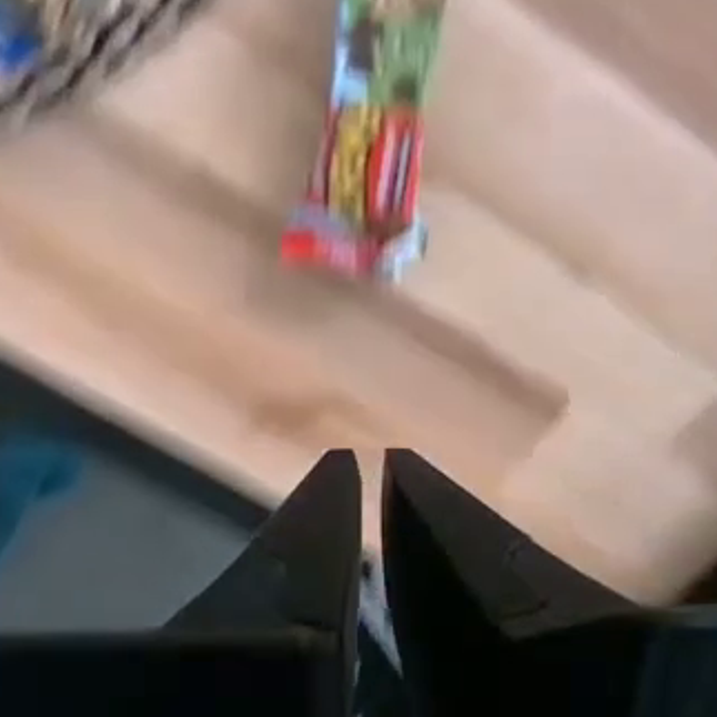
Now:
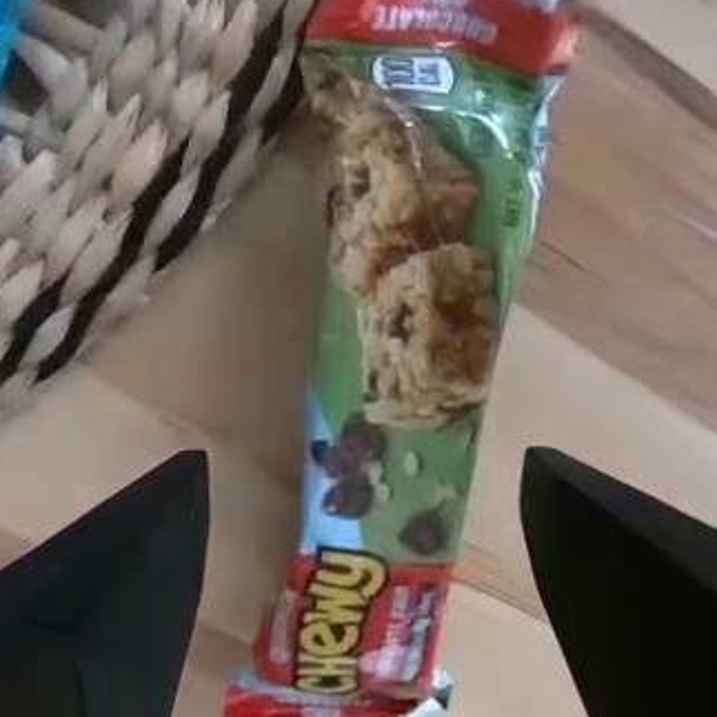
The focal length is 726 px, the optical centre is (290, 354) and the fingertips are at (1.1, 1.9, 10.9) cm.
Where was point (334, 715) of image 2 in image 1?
[351, 249]
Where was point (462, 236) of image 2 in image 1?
out of view
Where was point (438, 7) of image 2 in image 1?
out of view
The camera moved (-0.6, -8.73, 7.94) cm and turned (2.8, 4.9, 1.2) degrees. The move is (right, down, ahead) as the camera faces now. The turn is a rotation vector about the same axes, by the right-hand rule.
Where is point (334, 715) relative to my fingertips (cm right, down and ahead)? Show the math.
Same point in image 1: (351, 249)
Lens distortion: small
Corrected for the turn = (351, 249) rotated by (-2.8, -4.9, -1.2) degrees = (287, 285)
Shift in y = 285 − 715 = -430 px
Pixels from centre = 285 − 354 = -69 px
Depth = (focal length × move down − pixels from centre × move ahead) ÷ shift = (726 × (-8.73) − (-69) × 7.94) ÷ (-430) = (-6337.98 − (-547.86)) ÷ (-430) = -5790.12 ÷ (-430) = 13.5 cm
Right of the camera = (x − centre x) × depth ÷ focal length = (334 − 290) × 13.5 ÷ 726 = 0.8 cm
Down from the camera = (y − centre y) × depth ÷ focal length = (715 − 354) × 13.5 ÷ 726 = 6.7 cm
Offset = (right, down, depth) − fingertips = (0.8, 6.7, 13.5) − (1.1, 1.9, 10.9) = (-0.3, 4.8, 2.6) cm
Would closing now pinch that exact spot? no
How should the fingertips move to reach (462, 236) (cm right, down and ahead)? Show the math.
Same point in image 1: out of view, so can't triangulate
Depth by eye ≈ 10.6 cm
Right of the camera = (x − centre x) × depth ÷ focal length = (462 − 290) × 10.6 ÷ 726 = 2.5 cm
Down from the camera = (y − centre y) × depth ÷ focal length = (236 − 354) × 10.6 ÷ 726 = -1.7 cm
Offset = (right, down, depth) − fingertips = (2.5, -1.7, 10.6) − (1.1, 1.9, 10.9) = (1.4, -3.6, -0.3) cm
Would closing now pinch that exact spot? no
